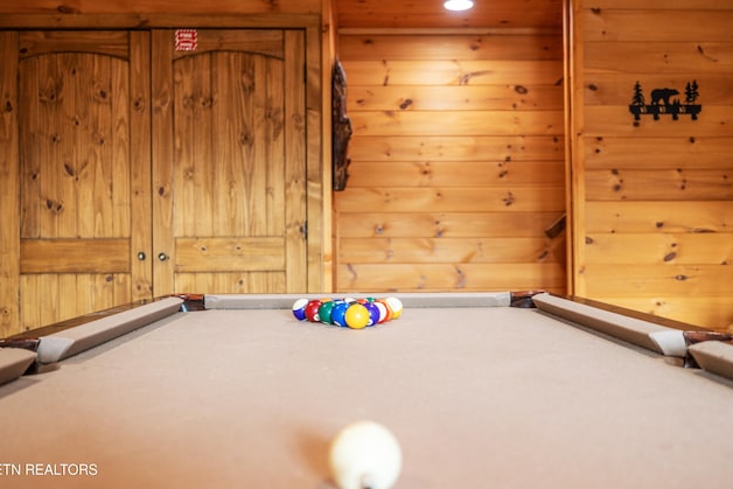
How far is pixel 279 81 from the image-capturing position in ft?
9.44

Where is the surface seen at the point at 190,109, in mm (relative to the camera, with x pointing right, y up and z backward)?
(-961, 740, -2873)

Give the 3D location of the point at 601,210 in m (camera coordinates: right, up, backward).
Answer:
(1.31, 0.19, -2.93)

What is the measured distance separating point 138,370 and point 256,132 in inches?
83.1

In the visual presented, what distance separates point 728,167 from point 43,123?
3.82m

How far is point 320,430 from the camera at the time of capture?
2.09 feet

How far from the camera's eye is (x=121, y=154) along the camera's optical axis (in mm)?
2873

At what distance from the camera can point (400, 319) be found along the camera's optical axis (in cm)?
158

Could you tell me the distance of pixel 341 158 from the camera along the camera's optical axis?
9.83ft

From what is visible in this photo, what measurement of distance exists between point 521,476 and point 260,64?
9.06 ft

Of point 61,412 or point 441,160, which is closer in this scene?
point 61,412

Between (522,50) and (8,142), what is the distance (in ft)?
10.6

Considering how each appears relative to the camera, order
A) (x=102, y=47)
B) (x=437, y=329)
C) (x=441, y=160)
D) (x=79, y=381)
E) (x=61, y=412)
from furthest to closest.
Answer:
1. (x=441, y=160)
2. (x=102, y=47)
3. (x=437, y=329)
4. (x=79, y=381)
5. (x=61, y=412)

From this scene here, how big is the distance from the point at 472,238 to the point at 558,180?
0.73 meters

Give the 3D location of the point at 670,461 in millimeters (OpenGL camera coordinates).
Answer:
(309, -221, -536)

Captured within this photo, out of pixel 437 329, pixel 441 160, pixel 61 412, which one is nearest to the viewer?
pixel 61 412

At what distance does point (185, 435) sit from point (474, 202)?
10.7 feet

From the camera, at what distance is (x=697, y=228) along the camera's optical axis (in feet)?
9.78

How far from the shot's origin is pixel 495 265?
12.1 feet

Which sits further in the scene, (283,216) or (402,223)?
(402,223)

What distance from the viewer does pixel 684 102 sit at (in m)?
2.97

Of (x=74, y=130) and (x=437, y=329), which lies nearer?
(x=437, y=329)

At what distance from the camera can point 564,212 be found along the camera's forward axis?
3657mm
